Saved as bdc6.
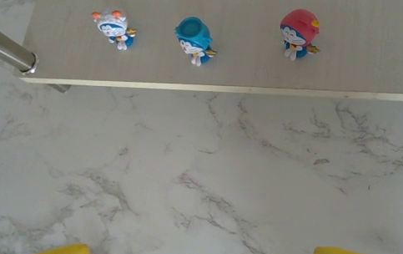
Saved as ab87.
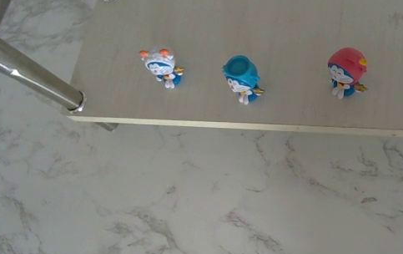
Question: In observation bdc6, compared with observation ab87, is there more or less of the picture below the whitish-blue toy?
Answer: more

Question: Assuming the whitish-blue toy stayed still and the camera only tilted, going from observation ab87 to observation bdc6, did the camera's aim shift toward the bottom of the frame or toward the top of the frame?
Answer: toward the bottom of the frame

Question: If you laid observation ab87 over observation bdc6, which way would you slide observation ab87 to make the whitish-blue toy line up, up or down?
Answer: up

